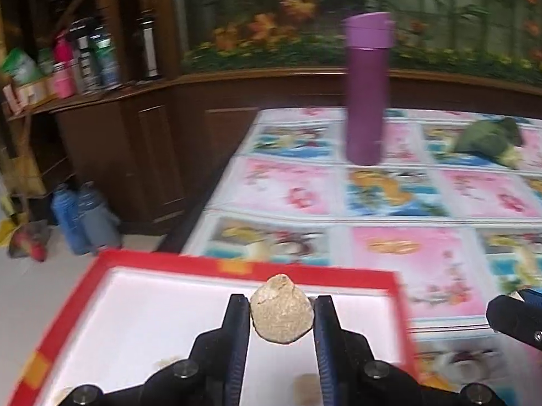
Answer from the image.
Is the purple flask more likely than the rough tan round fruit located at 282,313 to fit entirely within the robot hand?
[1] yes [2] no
2
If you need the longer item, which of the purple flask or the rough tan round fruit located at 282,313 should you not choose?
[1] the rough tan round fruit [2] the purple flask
1
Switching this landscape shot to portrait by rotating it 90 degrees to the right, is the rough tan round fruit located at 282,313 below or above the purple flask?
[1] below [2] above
2
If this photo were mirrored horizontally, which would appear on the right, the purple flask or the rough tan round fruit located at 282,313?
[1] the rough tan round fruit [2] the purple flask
1
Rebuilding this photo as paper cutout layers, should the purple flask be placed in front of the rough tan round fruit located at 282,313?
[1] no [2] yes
1
